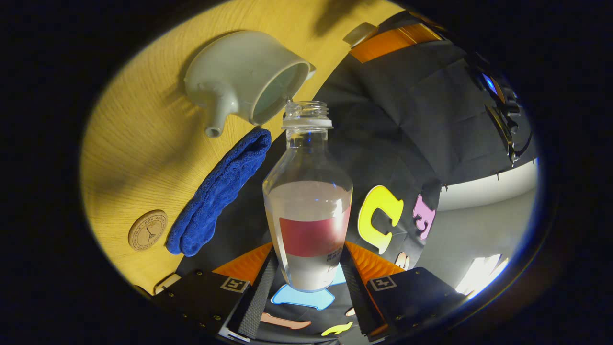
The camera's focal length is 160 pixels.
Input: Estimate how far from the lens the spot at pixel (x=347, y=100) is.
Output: 62.4 centimeters
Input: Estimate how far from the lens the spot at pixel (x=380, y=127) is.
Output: 66.8 centimeters
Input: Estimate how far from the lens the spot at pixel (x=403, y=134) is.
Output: 68.0 centimeters
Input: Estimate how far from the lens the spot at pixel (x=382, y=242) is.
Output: 57.6 centimeters
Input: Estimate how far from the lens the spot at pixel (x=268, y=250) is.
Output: 11.4 centimeters
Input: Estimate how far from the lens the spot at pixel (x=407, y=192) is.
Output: 73.9 centimeters
